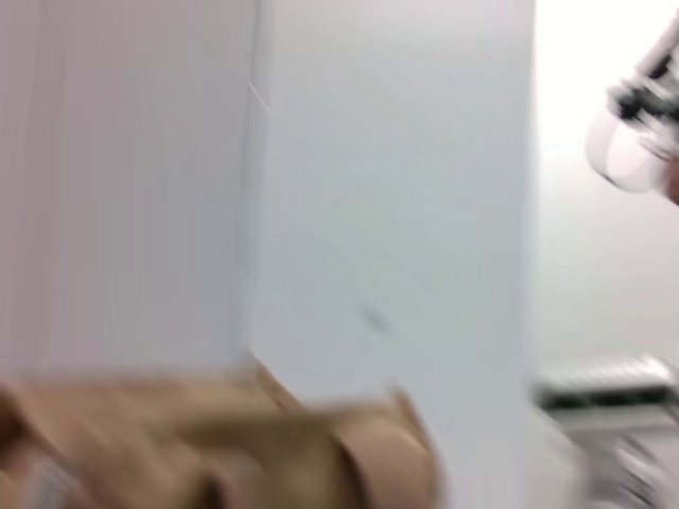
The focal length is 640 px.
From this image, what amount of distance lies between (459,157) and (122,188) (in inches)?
21.17

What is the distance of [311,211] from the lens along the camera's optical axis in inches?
38.93

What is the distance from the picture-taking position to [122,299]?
699mm

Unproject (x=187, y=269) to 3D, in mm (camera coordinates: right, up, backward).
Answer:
(-183, -16, -815)

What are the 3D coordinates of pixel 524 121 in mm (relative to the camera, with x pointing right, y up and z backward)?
(311, 220, -1051)

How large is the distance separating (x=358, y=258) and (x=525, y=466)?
39.8 cm

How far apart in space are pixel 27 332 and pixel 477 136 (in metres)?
0.715

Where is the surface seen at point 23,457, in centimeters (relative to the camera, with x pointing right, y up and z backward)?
(-9.9, -6.5, -21.0)

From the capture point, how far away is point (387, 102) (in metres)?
0.987

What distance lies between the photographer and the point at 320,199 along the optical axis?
98.9 centimetres

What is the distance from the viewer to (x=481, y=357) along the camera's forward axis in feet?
3.236

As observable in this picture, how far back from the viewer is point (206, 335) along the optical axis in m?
0.870

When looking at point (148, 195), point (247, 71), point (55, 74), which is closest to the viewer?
point (55, 74)

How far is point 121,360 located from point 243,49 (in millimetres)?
461

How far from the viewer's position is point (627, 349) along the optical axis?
1420 mm

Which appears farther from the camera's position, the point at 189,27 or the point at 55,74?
the point at 189,27

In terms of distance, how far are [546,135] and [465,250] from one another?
0.426 m

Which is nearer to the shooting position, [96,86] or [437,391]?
[96,86]

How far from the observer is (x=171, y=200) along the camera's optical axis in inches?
30.35

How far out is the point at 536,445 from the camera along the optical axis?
0.976 meters

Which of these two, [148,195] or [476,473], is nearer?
[148,195]

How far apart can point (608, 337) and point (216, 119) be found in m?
1.009

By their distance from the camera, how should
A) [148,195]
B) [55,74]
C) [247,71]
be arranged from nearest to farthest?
[55,74] < [148,195] < [247,71]
